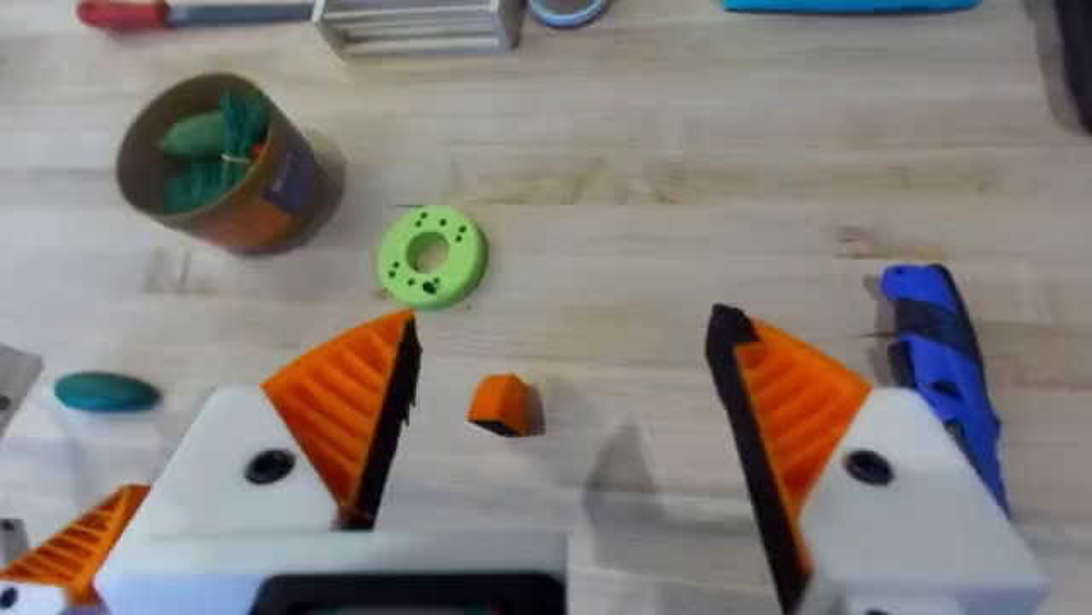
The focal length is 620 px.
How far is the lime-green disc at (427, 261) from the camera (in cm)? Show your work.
True size ~ 8.8 cm
Endpoints: (393, 296), (469, 220)
Size in the image = sqrt((469 - 393)**2 + (296 - 220)**2) = 107 px
Depth = focal length * true size / size in the image = 620 * 8.8 / 107 = 51.0 cm
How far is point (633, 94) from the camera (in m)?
0.55
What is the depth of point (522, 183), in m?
0.54
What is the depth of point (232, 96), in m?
0.48
